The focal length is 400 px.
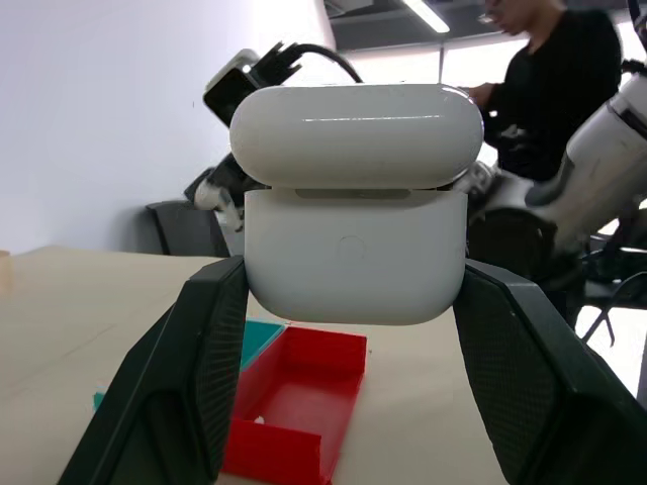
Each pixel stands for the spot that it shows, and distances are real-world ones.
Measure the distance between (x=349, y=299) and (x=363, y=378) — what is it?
0.995ft

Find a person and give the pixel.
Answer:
[551,71]

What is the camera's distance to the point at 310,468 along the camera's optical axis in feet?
0.774

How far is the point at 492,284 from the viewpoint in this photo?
78mm

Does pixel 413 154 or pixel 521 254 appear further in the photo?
pixel 521 254

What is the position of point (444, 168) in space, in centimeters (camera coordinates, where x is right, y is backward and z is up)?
(2.3, -7.6, 1.5)

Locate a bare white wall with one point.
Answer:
(112, 112)

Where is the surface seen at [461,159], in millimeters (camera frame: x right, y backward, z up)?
(27, -76, 17)

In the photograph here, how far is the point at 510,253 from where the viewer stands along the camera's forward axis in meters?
0.309

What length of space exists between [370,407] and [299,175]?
0.291m

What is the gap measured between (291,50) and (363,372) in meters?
0.282

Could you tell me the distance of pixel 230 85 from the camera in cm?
27.6

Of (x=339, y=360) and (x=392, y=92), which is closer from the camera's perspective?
(x=392, y=92)

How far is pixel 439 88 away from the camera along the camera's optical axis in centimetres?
7.6

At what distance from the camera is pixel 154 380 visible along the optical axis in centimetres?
5.9

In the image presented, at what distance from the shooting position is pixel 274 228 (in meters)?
0.088

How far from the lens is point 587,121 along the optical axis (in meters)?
0.322

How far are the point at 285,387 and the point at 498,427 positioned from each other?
0.302 metres
